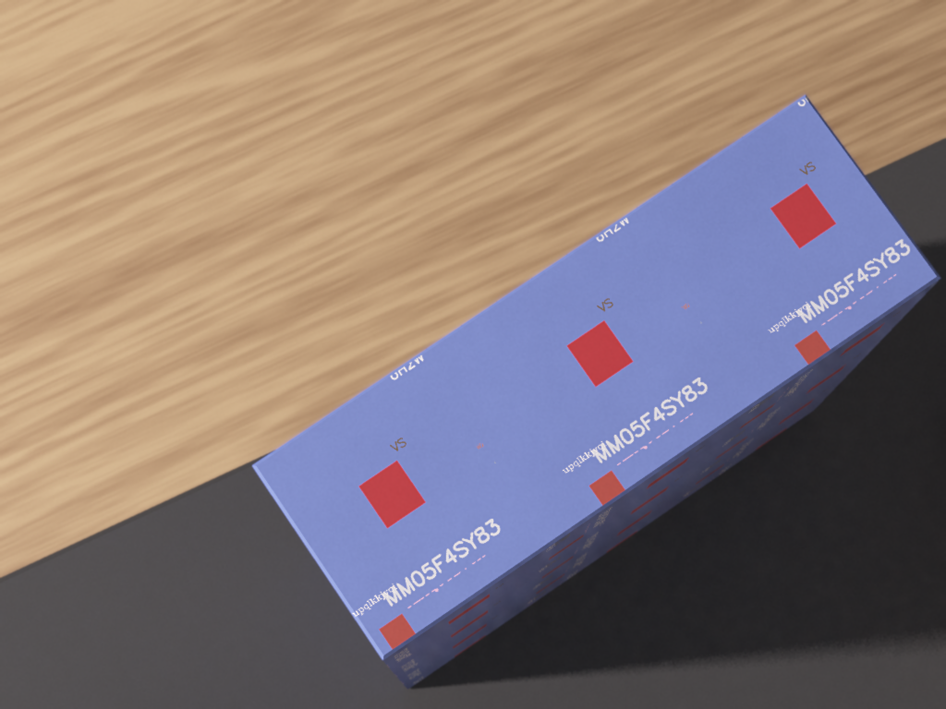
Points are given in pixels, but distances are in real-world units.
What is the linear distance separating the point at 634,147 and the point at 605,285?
1100mm

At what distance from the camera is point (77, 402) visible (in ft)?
5.22

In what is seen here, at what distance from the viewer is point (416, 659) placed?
1.967ft

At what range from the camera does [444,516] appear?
52.5 cm

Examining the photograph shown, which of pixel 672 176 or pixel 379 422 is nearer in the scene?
pixel 379 422

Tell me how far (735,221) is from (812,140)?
0.03 meters

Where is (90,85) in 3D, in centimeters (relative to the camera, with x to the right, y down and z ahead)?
(-27.2, -19.1, 163.2)

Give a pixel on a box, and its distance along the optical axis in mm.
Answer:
(599, 391), 530 mm

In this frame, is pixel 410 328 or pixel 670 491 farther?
pixel 410 328

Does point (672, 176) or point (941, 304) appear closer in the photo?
point (941, 304)

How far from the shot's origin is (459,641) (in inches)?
25.67

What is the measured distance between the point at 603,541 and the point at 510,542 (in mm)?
133

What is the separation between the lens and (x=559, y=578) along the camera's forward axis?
26.98 inches

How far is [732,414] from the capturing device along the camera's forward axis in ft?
1.74

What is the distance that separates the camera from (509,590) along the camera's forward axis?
1.908 ft

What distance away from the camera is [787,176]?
1.769 ft

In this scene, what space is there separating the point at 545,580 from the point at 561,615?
8.1 centimetres

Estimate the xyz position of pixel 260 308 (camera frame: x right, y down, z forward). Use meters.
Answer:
(-0.149, -0.032, 1.603)
